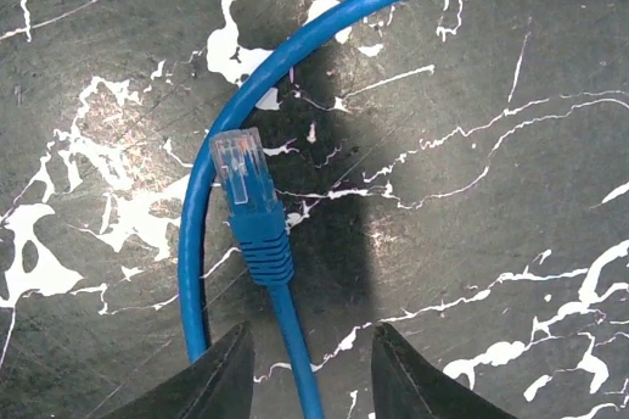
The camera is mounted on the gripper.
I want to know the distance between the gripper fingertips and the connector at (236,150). Roughly 5.1 centimeters
